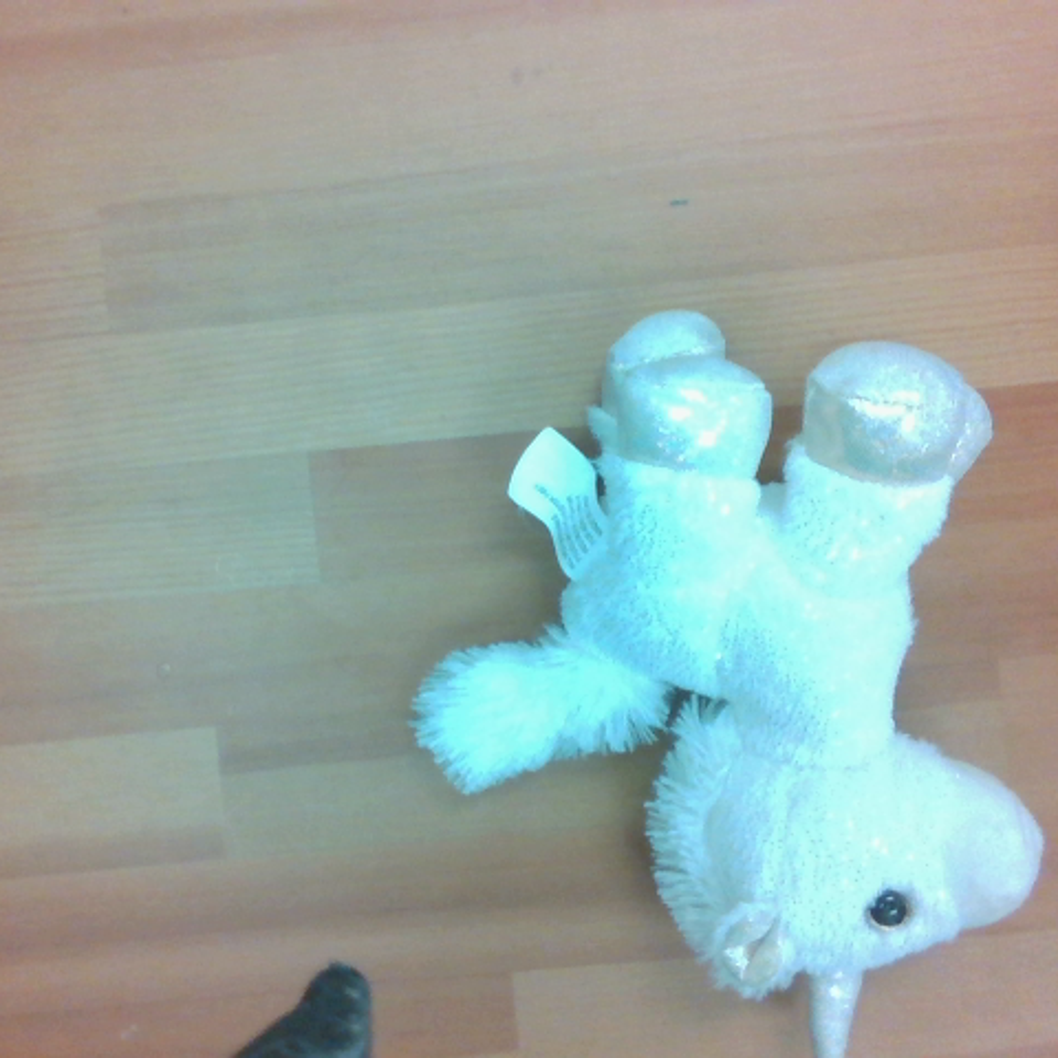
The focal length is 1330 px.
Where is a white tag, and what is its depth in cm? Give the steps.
Position in the image: (556, 479)
Edges: (527, 447), (599, 547)
Span in the image = √((599 - 527)² + (547 - 447)²) = 123 px
Real span ≈ 3.8 cm
Distance = focal length · real span / span in the image = 1330 · 3.8 / 123 = 41.1 cm
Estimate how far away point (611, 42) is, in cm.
44.3
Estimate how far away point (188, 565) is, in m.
0.441
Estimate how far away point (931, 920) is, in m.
0.379
